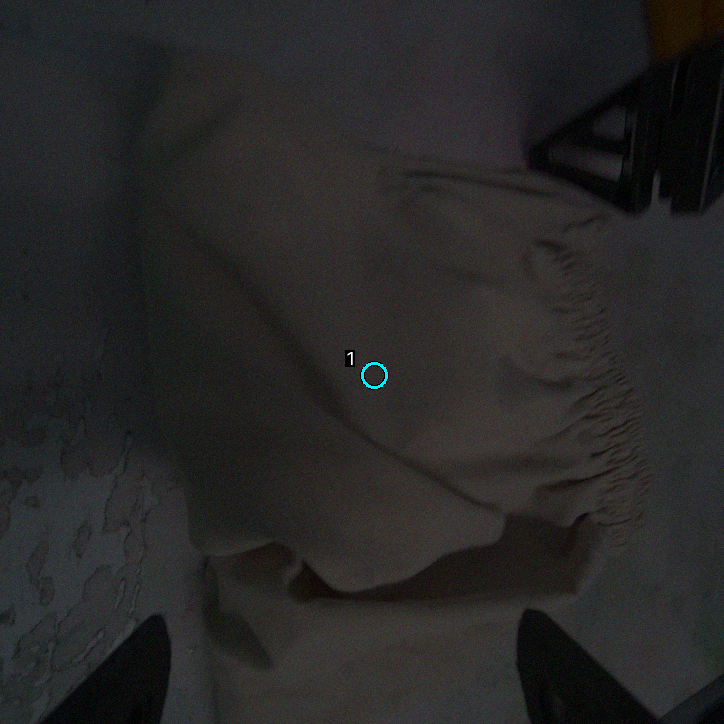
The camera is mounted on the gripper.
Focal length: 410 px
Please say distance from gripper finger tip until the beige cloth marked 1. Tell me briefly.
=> Something like 9.8 centimeters.
